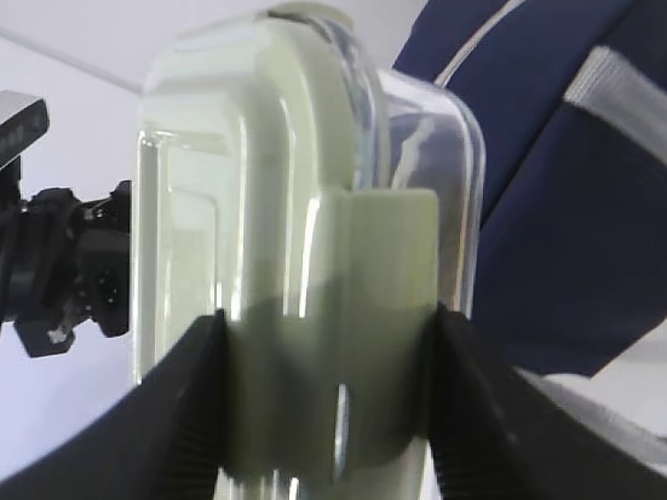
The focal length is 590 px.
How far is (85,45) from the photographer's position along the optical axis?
0.948 m

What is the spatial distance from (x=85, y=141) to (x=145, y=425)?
0.999 m

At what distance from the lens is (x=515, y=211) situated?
0.689ft

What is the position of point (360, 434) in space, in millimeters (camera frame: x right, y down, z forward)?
(4, 29, 97)

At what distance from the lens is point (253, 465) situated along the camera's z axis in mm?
103

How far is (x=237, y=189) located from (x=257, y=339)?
2.5cm

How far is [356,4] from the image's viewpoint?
1.100 m

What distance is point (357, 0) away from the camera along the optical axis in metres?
1.099

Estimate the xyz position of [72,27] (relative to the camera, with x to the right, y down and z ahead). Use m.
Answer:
(-0.416, -0.355, 0.937)

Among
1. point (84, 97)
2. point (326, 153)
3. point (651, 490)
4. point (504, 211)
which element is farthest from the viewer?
point (84, 97)

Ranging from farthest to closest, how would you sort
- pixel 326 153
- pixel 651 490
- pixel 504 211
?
pixel 504 211 → pixel 326 153 → pixel 651 490

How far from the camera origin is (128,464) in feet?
0.230

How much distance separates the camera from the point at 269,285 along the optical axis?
0.322ft

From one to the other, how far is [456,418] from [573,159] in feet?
0.457

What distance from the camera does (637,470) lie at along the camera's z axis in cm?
6.9

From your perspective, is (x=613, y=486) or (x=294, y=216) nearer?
(x=613, y=486)

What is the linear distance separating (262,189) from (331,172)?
13 mm

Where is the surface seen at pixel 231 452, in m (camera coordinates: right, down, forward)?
(-0.018, 0.035, 0.106)

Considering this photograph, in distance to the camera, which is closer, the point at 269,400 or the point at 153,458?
the point at 153,458

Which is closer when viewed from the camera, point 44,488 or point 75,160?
point 44,488

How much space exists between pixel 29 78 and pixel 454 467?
3.334 ft

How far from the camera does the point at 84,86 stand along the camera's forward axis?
3.150ft

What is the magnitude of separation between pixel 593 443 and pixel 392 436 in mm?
35
